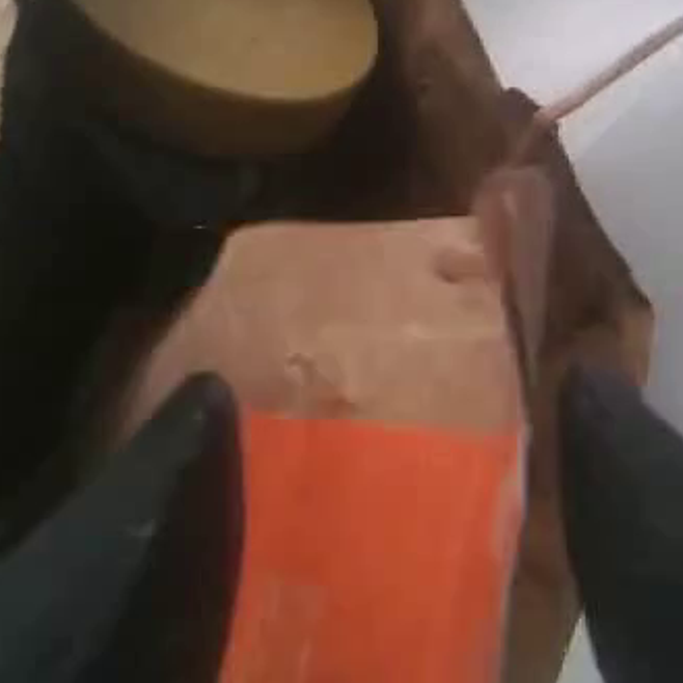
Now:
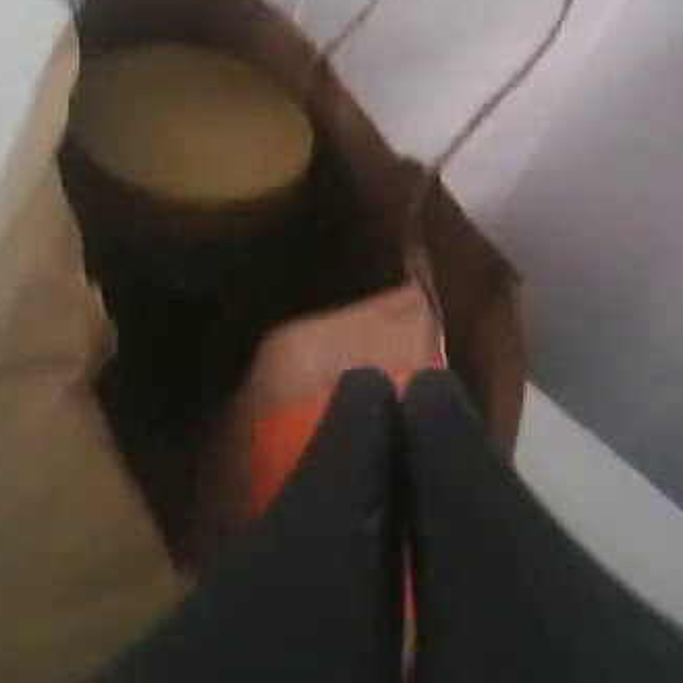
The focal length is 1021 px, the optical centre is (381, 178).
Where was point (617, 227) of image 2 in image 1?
[662, 243]
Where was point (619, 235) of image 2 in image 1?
[661, 253]
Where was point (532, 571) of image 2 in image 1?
on the gripper
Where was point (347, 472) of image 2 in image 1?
on the gripper
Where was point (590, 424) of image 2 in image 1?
hidden
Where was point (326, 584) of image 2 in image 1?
on the gripper
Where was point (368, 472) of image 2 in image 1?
on the gripper
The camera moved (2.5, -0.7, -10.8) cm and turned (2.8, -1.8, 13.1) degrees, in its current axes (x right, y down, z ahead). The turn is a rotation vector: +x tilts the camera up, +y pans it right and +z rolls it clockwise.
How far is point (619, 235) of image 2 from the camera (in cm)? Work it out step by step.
Match in image 1: (661, 253)
Lens distortion: small
Without the rotation = (661, 253) rotated by (-2.8, 1.8, -13.1) degrees = (712, 234)
Shift in x = 712 - 619 = 93 px
Pixels from centre = 712 - 381 = 331 px
Depth = (focal length * move right - pixels from centre * move ahead) / shift = (1021 * 2.5 - 331 * (-10.8)) / 93 = (2552.5 - (-3574.8)) / 93 = 6127.3 / 93 = 65.9 cm
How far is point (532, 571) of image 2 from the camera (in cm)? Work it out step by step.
Match in image 1: it moves with the camera, so can't triangulate
Estimated depth: about 7.5 cm
